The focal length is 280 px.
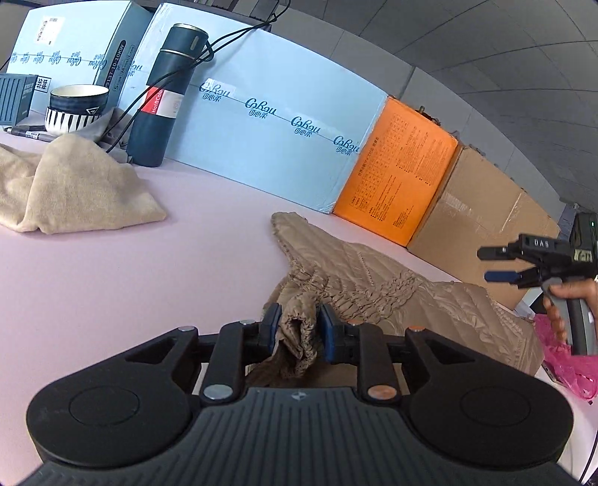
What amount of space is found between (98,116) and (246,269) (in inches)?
14.83

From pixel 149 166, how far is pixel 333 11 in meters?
3.887

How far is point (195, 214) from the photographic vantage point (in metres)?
0.305

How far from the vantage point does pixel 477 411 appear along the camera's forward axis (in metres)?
0.045

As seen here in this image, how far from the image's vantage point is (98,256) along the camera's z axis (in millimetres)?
169

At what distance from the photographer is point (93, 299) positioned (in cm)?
13.6

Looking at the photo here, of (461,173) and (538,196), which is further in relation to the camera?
(538,196)

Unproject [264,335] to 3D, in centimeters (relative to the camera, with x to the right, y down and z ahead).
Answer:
(-1.3, 3.5, 10.2)

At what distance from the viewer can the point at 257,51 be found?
1.298ft

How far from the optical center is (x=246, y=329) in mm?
100

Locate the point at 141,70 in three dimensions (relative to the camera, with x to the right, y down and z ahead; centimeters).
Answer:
(-27.4, -29.8, 35.9)

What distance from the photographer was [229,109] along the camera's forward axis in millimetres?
434

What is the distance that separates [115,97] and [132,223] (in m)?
0.416

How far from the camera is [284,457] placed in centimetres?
4.0

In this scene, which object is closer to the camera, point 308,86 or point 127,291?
point 127,291

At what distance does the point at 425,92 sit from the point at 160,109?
418.5 centimetres

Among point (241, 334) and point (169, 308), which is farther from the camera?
point (169, 308)

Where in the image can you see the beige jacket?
(373, 288)
